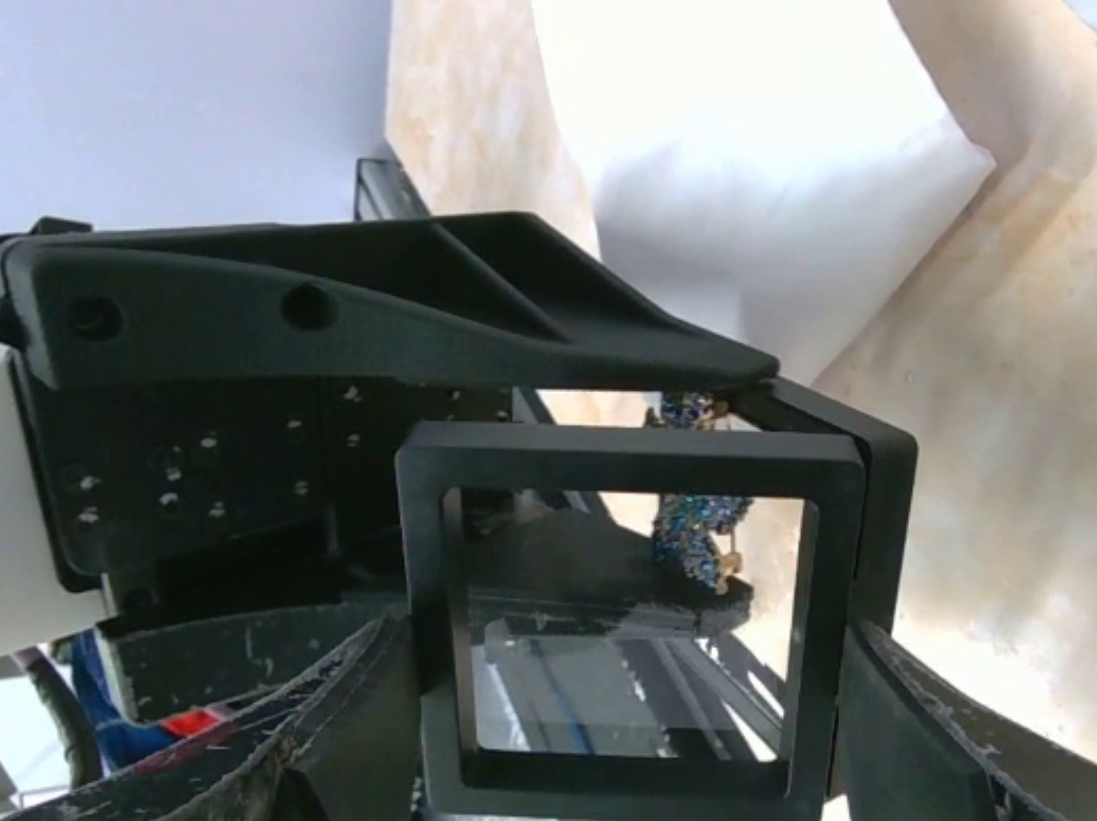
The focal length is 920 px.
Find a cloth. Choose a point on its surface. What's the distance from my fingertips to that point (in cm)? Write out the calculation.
Where the fingertips would meet: pixel (630, 640), depth ≈ 14.9 cm
Cloth: pixel (782, 163), depth ≈ 18.6 cm
Forward = object depth − fingertip depth = 18.6 − 14.9 = 3.7 cm
Right of the fingertips ≈ 3.0 cm
Down from the fingertips ≈ -9.2 cm
Total distance = √(forward² + right² + down²) = √(3.7² + 3.0² + (-9.2)²) = 10.4 cm
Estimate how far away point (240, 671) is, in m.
0.18
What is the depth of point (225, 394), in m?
0.18
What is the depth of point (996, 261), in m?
0.19
